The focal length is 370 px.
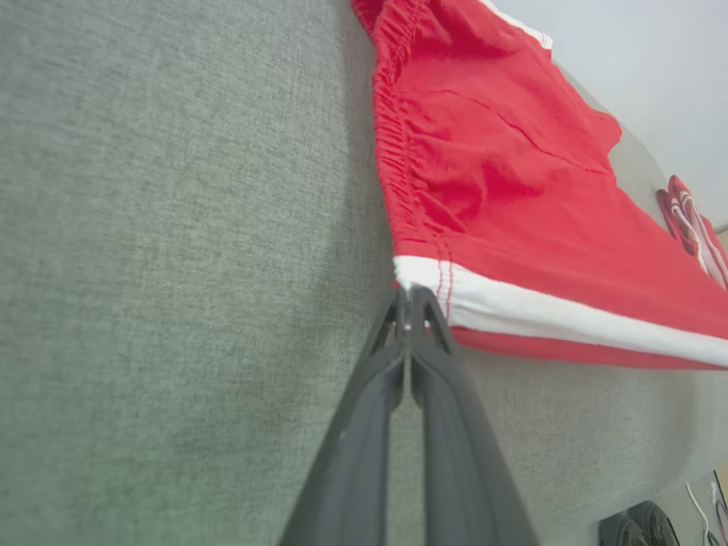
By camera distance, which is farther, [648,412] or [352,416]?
[648,412]

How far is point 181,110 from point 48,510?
0.12 meters

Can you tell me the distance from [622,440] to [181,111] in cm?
30.9

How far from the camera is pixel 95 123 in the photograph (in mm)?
114

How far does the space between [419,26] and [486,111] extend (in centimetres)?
5.9

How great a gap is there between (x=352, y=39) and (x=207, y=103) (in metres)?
0.10

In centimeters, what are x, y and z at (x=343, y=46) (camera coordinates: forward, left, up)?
(18.4, 1.0, 11.1)

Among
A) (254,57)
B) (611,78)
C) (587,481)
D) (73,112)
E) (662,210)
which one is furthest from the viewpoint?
(611,78)

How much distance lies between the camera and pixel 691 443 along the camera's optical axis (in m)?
0.30

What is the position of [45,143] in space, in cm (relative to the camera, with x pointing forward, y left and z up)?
(10.6, 8.7, 3.5)

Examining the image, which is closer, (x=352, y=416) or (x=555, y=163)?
(x=352, y=416)

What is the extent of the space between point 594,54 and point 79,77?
754 millimetres

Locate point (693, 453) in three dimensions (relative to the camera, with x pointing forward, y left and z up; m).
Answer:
(0.306, -0.321, -0.177)

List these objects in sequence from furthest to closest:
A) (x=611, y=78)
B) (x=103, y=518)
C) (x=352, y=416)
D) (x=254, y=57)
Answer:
1. (x=611, y=78)
2. (x=254, y=57)
3. (x=103, y=518)
4. (x=352, y=416)

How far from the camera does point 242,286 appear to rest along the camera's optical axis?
0.12m

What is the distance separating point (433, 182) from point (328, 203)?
0.05m

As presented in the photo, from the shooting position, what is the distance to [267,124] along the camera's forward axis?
14.4cm

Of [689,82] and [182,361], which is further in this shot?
[689,82]

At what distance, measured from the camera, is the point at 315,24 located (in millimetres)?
178

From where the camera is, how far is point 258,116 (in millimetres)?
144

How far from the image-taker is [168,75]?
0.427ft

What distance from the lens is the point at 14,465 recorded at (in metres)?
0.09

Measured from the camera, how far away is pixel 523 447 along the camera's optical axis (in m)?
0.17
